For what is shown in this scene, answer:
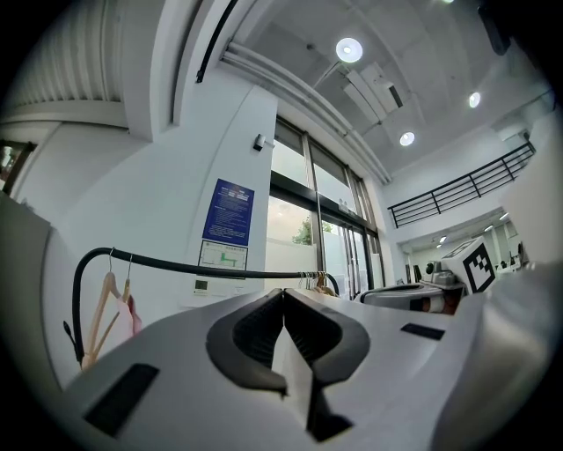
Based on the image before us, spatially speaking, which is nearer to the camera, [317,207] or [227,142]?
[227,142]

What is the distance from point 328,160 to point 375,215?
7.550 ft

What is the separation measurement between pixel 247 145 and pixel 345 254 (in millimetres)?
2199

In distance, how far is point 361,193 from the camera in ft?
12.79

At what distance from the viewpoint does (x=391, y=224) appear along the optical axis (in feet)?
13.53

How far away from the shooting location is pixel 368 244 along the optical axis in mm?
2834

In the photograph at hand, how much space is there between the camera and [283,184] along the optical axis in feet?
5.40

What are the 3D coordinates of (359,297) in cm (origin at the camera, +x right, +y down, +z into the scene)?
(11.4, 10.6, 16.4)

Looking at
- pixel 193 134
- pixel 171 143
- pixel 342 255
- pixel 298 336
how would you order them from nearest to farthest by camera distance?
pixel 298 336, pixel 171 143, pixel 193 134, pixel 342 255

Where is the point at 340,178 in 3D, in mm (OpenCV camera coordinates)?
(1617, -1268, 3349)

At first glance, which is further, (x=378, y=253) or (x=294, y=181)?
(x=378, y=253)

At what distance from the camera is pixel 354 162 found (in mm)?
3699

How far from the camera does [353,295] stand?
1945 millimetres

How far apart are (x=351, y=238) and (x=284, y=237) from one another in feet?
5.03

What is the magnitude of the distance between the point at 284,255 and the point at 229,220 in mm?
814

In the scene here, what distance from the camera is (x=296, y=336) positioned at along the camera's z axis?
0.08 metres

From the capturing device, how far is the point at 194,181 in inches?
31.41

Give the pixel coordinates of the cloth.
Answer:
(135,314)

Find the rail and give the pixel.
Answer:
(202,268)
